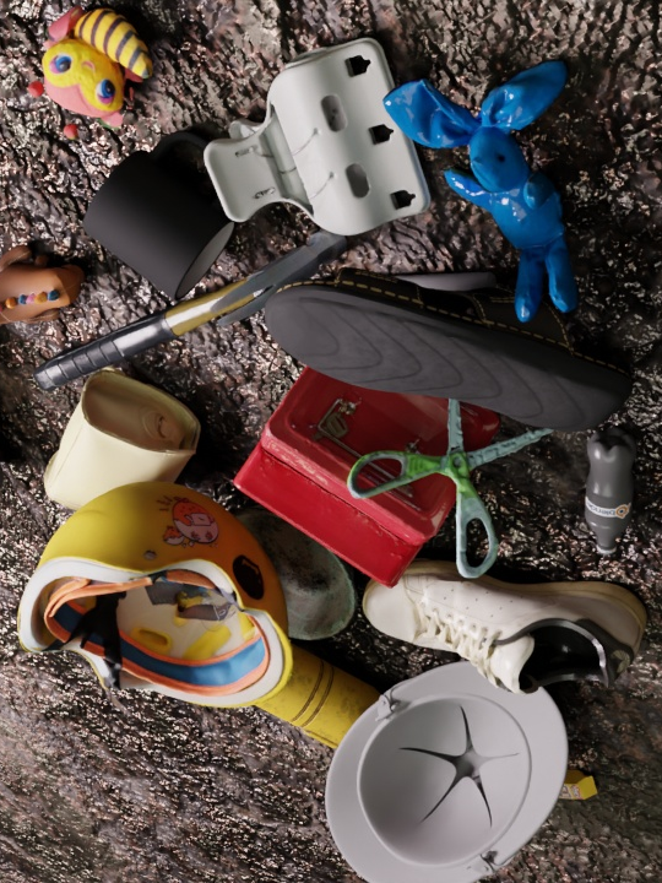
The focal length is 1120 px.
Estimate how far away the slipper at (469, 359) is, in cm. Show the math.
Edge pixels: (267, 301), (632, 384)
Actual size parallel to the image plane ≈ 26.5 cm
Size in the image = sqrt((632 - 267)^2 + (384 - 301)^2) = 374 px
Distance = focal length * actual size / size in the image = 1120 * 26.5 / 374 = 79.4 cm
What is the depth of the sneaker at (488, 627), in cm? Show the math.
Edge pixels: (363, 611), (638, 647)
Actual size parallel to the image plane ≈ 23.2 cm
Size in the image = sqrt((638 - 363)^2 + (647 - 611)^2) = 277 px
Distance = focal length * actual size / size in the image = 1120 * 23.2 / 277 = 93.8 cm
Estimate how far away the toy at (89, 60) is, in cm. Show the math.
Edge pixels: (47, 33), (152, 74)
Actual size parallel to the image plane ≈ 8.2 cm
Size in the image = sqrt((152 - 47)^2 + (74 - 33)^2) = 113 px
Distance = focal length * actual size / size in the image = 1120 * 8.2 / 113 = 81.3 cm
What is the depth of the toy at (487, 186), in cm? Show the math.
Edge pixels: (527, 69), (525, 322)
Actual size parallel to the image plane ≈ 16.4 cm
Size in the image = sqrt((527 - 525)^2 + (322 - 69)^2) = 253 px
Distance = focal length * actual size / size in the image = 1120 * 16.4 / 253 = 72.6 cm
